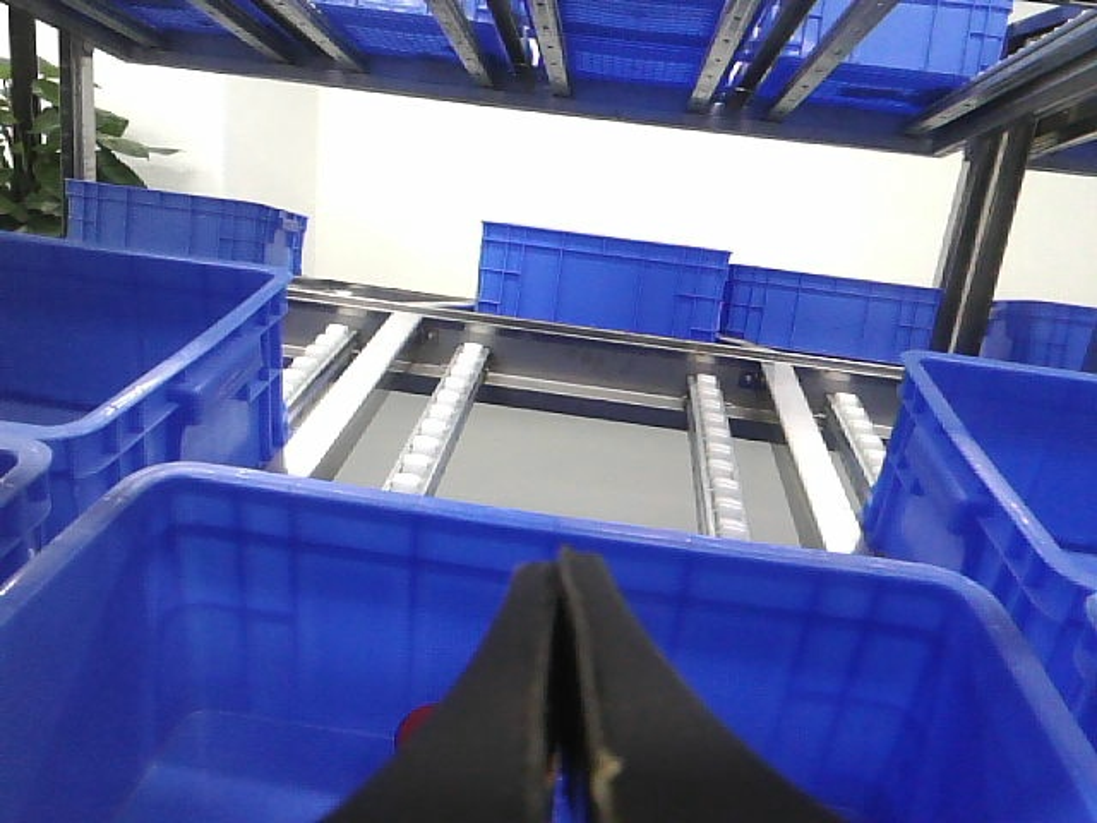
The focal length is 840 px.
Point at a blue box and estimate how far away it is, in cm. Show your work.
Position in the image: (641, 287)
Edge pixels: (480, 267), (722, 297)
Size in the image = √((722 - 480)² + (297 - 267)²) = 244 px
Physical size ≈ 42.4 cm
Depth = focal length · physical size / size in the image = 840 · 42.4 / 244 = 146.0 cm
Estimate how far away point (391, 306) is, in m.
1.125
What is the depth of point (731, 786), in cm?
6.5
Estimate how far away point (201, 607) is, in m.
0.464
